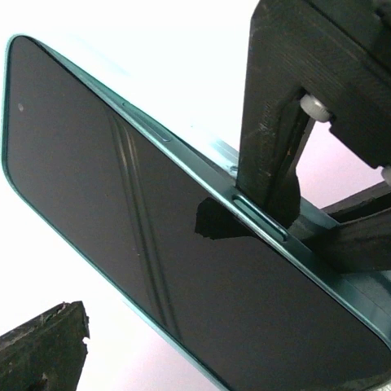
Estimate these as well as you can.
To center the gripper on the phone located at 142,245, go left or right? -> left
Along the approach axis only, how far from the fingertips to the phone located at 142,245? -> 3.1 cm
